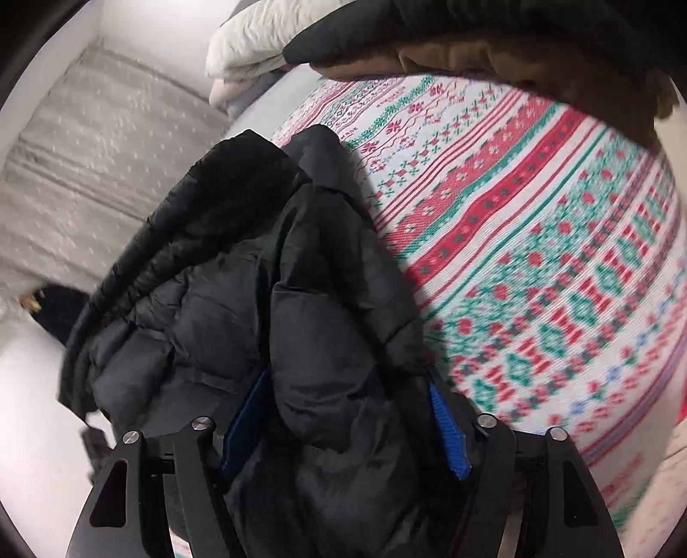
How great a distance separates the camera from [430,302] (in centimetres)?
11.8

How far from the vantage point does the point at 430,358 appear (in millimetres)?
110

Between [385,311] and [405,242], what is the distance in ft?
0.156

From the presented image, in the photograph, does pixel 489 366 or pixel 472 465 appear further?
pixel 489 366

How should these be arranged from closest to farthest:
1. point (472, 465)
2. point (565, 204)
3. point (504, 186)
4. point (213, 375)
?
1. point (472, 465)
2. point (565, 204)
3. point (504, 186)
4. point (213, 375)

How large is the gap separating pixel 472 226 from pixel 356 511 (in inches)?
5.00

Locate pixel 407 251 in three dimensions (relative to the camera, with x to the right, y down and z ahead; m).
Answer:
(0.032, -0.025, 0.134)

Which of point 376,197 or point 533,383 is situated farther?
point 376,197

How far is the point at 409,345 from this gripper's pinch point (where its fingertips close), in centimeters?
4.0

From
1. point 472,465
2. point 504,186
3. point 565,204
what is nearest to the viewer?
point 472,465

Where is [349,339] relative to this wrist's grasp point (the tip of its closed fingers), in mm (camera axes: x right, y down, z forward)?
(0, -22, -31)

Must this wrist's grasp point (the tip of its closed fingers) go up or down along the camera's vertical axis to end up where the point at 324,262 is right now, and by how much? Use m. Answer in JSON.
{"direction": "up", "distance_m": 0.053}

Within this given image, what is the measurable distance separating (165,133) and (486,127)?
2532 millimetres

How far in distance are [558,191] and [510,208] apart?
2.7 centimetres

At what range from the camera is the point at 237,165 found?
130mm

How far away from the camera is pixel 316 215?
0.125 m

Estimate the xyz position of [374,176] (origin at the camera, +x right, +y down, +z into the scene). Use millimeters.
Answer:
(20, -86, 171)

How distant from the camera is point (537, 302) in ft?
0.273

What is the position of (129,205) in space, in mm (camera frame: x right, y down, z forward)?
(-1705, -742, 1479)

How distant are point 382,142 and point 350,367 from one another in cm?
17.2

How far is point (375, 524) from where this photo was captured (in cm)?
6.4

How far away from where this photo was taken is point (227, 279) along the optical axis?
144 millimetres

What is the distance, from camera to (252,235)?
0.504ft

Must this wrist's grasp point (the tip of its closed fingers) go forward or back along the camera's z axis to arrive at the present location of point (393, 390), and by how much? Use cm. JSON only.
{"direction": "back", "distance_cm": 2.8}

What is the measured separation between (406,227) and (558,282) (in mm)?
85

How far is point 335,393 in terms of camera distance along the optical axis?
8.8 cm

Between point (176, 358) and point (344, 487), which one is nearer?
point (344, 487)
